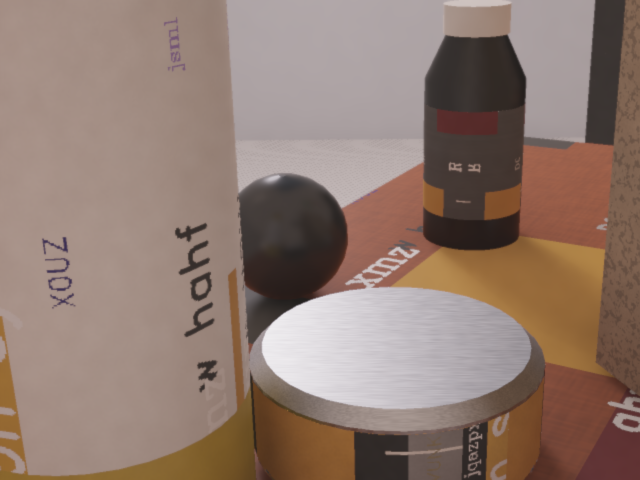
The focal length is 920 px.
<question>Can you tell how far the can at (396, 389) is from the camera?</question>
<answer>Close to 24 cm.</answer>
<question>The bottle at (474, 130) vs the ball at (290, 236), which is nearer the lens?</question>
<answer>I'd say the ball.</answer>
<question>Tell me the distance between the bottle at (474, 130) and the ball at (290, 236).</question>
<answer>Estimated: 11 cm.</answer>
<question>At what distance from the camera does the spot at (251, 258) appear?</question>
<answer>Estimated at 36 cm.</answer>
<question>Estimate how far the can at (396, 389) lies from the spot at (275, 306) in the physical scene.</question>
<answer>Somewhere around 14 cm.</answer>
<question>What's the z-distance of the spot at (532, 465) from the camera?</question>
<answer>Roughly 26 cm from the viewpoint.</answer>
